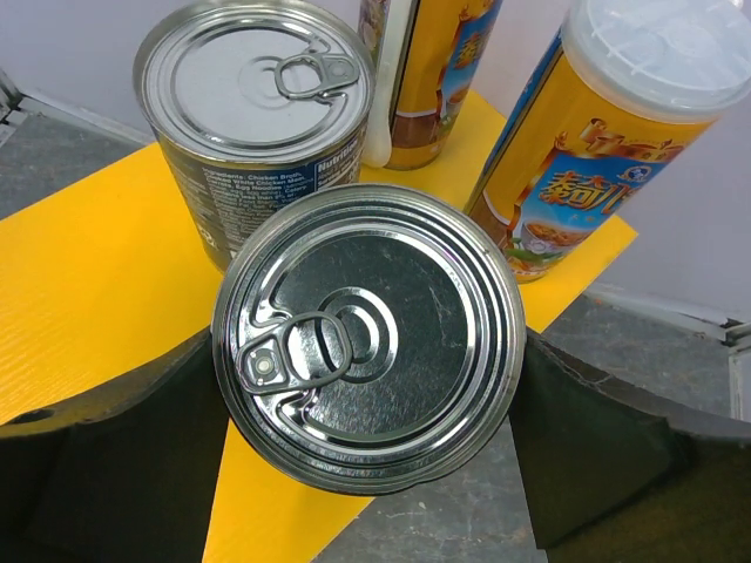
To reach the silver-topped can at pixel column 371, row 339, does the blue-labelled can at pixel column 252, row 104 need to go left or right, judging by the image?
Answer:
right
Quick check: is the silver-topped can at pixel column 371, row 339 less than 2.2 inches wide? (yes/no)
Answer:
no
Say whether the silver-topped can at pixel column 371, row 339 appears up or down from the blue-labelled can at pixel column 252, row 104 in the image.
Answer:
down
